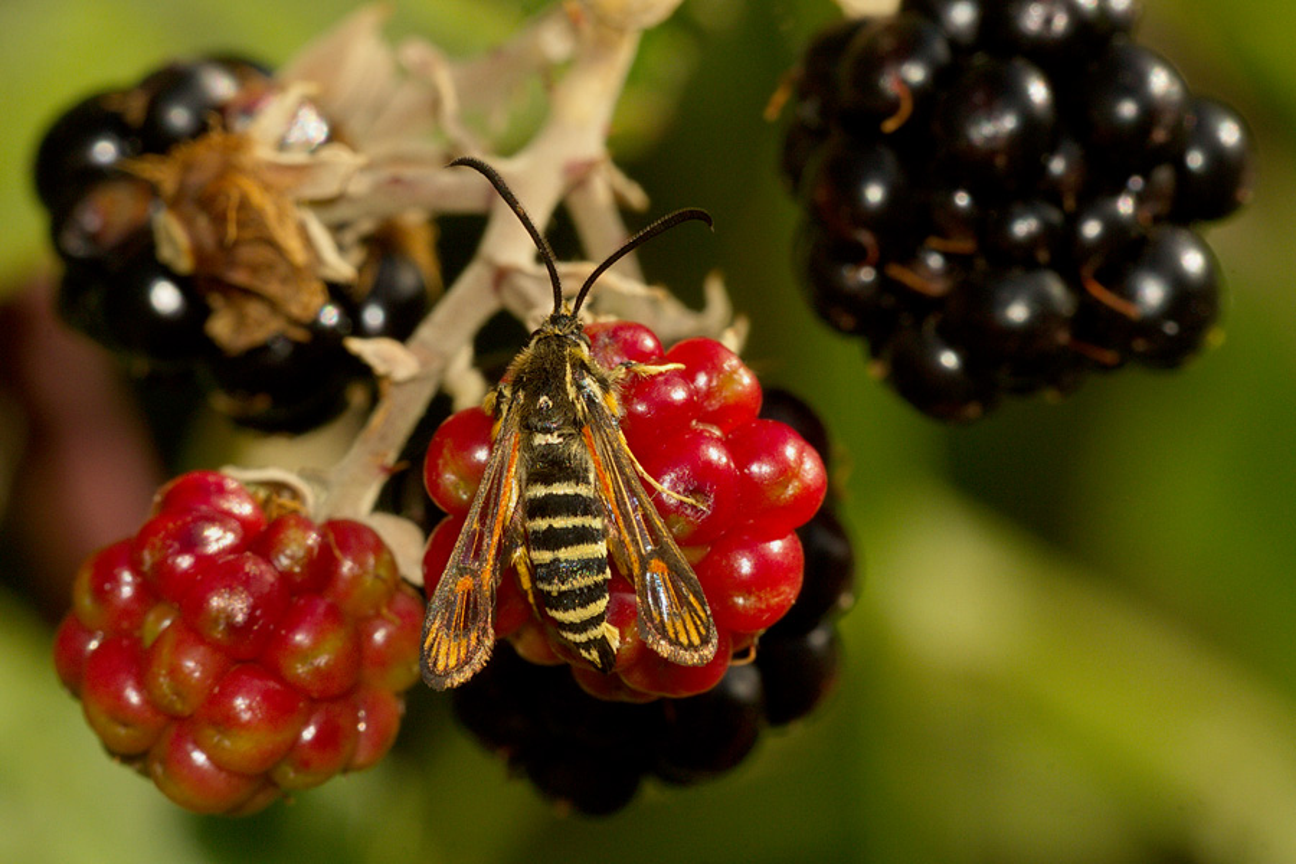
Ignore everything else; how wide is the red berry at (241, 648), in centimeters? Looks like 1.2 cm.
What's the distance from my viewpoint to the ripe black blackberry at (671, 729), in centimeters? I'd estimate 6.9 cm.
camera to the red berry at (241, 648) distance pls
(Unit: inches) It's roughly 2.4 in from the lens.
